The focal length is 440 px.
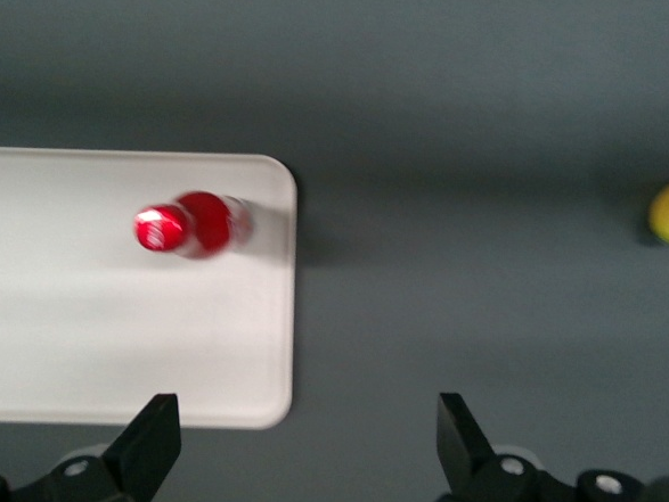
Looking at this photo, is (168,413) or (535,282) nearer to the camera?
(168,413)

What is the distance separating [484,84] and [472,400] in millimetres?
317

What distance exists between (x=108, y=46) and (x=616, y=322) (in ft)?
1.88

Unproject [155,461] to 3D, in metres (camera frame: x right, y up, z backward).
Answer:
(-0.051, -0.060, -0.123)

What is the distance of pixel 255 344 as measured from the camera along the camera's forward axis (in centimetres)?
43.6

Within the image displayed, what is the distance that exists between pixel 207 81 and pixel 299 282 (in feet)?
0.70

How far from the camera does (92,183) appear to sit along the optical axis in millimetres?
422

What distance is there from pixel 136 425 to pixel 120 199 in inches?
14.01

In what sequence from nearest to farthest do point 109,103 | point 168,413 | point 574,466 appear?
1. point 168,413
2. point 109,103
3. point 574,466

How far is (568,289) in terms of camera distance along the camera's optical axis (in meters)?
0.45

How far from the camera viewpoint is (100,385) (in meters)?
0.43

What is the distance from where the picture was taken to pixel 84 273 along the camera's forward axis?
0.43 m

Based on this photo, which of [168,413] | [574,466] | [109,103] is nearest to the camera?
[168,413]

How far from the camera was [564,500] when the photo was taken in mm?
90

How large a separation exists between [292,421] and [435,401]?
148mm

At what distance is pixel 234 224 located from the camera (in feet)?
1.06

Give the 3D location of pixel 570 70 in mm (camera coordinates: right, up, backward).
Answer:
(233, 179, -432)

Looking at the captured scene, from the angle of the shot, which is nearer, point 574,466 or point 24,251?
point 24,251

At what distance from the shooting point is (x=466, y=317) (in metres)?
0.44

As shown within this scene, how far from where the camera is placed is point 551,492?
9.2 centimetres

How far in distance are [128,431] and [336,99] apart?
371 mm

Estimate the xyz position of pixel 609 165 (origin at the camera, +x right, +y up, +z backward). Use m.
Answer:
(0.276, 0.086, -0.439)
